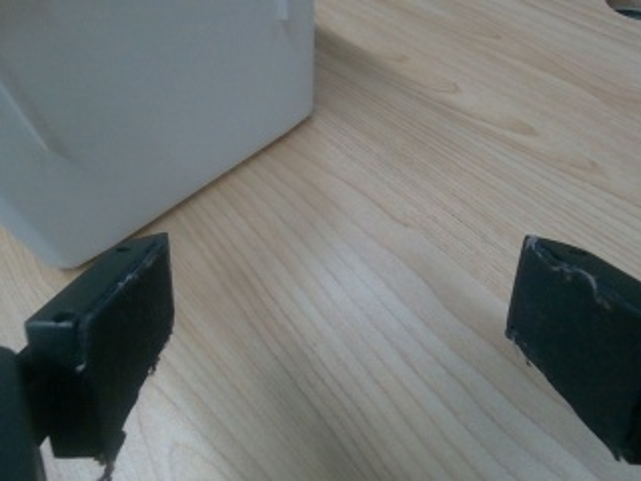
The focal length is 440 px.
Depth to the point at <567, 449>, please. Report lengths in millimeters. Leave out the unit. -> 147
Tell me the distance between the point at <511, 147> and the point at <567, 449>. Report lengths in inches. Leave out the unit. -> 5.6
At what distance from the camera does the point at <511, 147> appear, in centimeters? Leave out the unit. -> 22.8
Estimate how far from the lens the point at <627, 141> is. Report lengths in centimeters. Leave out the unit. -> 22.9
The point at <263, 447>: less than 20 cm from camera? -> Yes
